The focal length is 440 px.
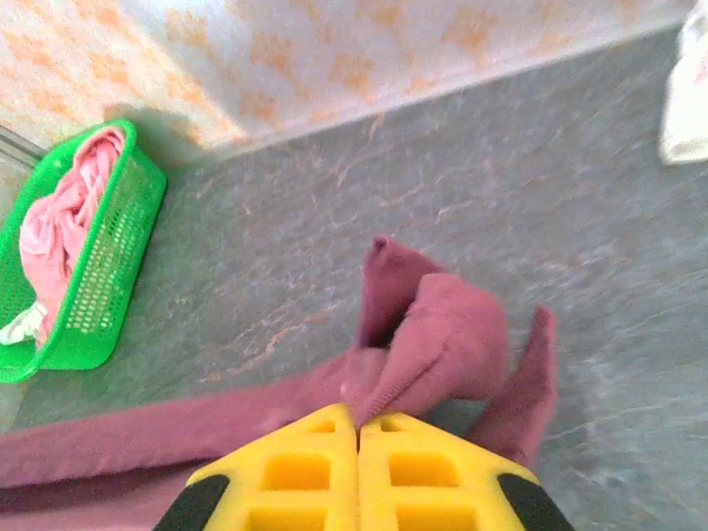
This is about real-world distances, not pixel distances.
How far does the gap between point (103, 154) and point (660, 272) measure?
25.47 inches

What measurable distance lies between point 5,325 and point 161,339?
0.976 feet

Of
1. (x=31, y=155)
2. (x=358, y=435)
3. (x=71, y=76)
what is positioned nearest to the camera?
(x=358, y=435)

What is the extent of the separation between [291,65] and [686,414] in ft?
1.63

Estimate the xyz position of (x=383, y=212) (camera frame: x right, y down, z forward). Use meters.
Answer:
(0.030, -0.054, 0.449)

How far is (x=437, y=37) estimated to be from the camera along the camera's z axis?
1.502ft

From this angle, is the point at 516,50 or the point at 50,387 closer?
the point at 516,50

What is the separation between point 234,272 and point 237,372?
0.409 ft

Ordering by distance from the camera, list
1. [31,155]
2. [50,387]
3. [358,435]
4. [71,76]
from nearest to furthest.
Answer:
[358,435] → [71,76] → [50,387] → [31,155]

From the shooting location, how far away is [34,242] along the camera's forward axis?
63.2 cm

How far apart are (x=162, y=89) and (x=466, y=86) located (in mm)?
391

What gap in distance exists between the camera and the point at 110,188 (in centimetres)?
55.9

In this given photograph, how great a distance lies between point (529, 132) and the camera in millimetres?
403

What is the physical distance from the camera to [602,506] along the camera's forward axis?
269 mm

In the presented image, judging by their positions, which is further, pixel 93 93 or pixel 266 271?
pixel 93 93

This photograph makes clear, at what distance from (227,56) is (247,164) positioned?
139 millimetres

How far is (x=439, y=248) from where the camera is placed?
400 millimetres

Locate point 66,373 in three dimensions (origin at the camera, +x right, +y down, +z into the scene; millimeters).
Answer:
(-399, 151, 609)

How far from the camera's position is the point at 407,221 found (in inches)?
16.92

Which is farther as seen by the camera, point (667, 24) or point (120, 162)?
point (120, 162)

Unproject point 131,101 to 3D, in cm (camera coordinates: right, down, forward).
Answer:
(-30.7, -22.7, 60.0)

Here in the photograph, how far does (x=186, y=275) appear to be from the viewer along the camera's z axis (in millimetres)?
567

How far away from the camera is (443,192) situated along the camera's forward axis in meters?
0.42
